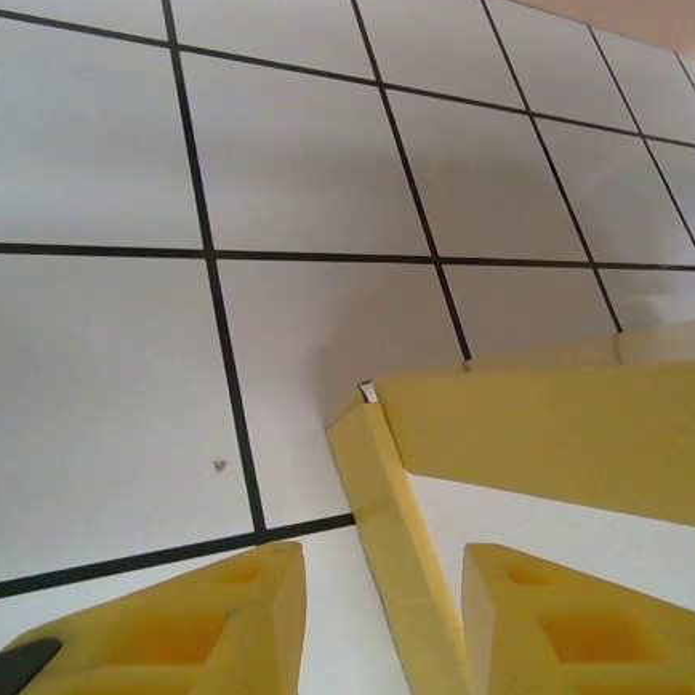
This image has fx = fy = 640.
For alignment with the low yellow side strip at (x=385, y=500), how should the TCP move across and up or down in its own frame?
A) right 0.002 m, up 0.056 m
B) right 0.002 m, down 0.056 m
B
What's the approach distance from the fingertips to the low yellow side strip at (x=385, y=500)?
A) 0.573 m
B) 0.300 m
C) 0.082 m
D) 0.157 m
C
